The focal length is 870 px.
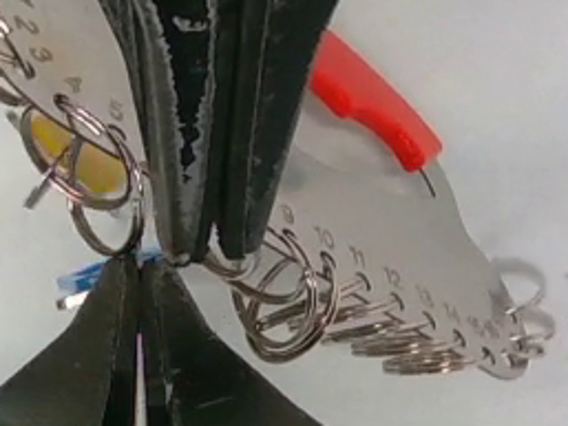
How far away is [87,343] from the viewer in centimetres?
10.2

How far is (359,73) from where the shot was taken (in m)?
0.223

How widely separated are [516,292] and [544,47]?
0.069 m

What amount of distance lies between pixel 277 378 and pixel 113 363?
0.139m

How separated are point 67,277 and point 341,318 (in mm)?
80

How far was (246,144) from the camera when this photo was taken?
0.103 metres

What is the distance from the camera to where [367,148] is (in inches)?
8.35

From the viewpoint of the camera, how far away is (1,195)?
211 millimetres

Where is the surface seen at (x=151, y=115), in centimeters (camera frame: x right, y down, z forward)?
(-1.6, -1.2, 10.2)

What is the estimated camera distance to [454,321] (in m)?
0.186

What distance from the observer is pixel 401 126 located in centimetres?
21.6

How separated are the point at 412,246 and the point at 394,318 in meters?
0.025

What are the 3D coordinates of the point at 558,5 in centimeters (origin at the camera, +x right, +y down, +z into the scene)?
(7.6, -5.9, 25.5)

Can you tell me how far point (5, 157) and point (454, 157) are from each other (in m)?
0.121

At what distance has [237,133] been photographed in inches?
4.03

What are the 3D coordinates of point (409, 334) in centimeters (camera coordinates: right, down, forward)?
(2.4, 2.4, 17.5)

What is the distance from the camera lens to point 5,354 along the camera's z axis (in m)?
0.212
